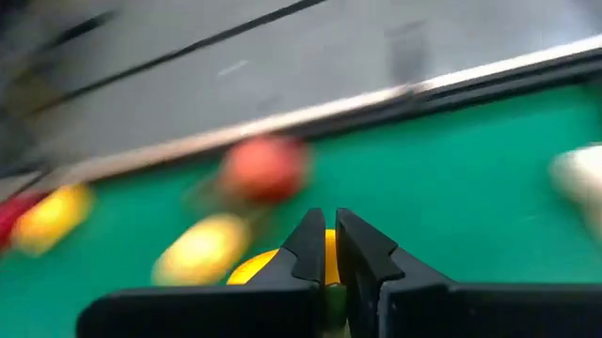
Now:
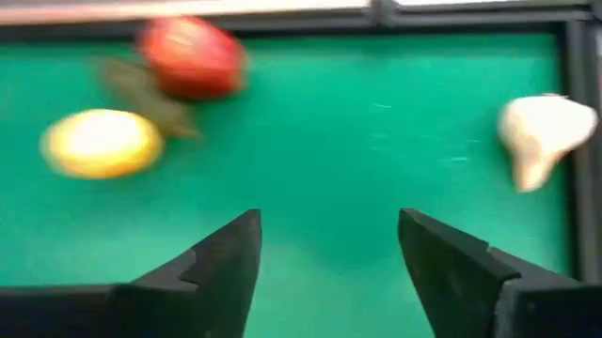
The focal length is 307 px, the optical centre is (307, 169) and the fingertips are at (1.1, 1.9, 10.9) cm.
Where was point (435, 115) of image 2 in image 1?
[487, 180]
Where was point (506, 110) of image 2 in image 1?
[559, 165]
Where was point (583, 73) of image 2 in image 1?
out of view
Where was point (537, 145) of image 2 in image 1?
out of view
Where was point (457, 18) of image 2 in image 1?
[479, 90]
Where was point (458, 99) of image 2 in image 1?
[506, 162]
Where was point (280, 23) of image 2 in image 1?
[336, 125]
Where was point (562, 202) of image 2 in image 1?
out of view
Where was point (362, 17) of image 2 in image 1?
[393, 107]
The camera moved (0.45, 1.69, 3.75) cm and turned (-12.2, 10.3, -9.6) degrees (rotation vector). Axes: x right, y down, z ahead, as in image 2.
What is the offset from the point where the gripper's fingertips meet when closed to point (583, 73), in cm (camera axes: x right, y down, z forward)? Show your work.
In image 1: out of view, so can't triangulate
Depth ≈ 22.4 cm
Right of the camera ≈ 20.5 cm
Down from the camera ≈ -7.1 cm
From the fingertips = (right, down, depth) - fingertips = (20.5, -7.1, 22.4) - (1.1, 1.9, 10.9) = (19.4, -9.0, 11.5) cm
Between the fingers? no
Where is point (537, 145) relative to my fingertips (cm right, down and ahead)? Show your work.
In image 1: out of view, so can't triangulate
Depth ≈ 20.1 cm
Right of the camera ≈ 15.3 cm
Down from the camera ≈ -1.7 cm
From the fingertips = (right, down, depth) - fingertips = (15.3, -1.7, 20.1) - (1.1, 1.9, 10.9) = (14.2, -3.6, 9.2) cm
Between the fingers? no
